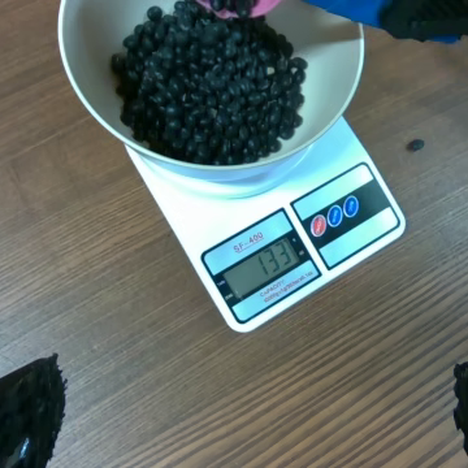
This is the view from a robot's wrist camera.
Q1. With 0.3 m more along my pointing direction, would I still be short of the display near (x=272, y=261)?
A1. no

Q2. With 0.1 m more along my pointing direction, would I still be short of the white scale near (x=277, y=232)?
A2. yes

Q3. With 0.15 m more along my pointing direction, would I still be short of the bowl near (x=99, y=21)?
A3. yes

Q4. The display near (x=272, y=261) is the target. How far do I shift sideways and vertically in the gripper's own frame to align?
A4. 0.003 m to the right, then 0.075 m down

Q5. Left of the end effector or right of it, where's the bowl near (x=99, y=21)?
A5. left

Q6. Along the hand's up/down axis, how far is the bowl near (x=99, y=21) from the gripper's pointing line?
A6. 0.077 m up

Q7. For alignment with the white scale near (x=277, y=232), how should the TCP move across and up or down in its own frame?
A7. 0.006 m to the right, then 0.056 m down

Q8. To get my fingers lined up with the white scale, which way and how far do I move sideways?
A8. 0.006 m to the right

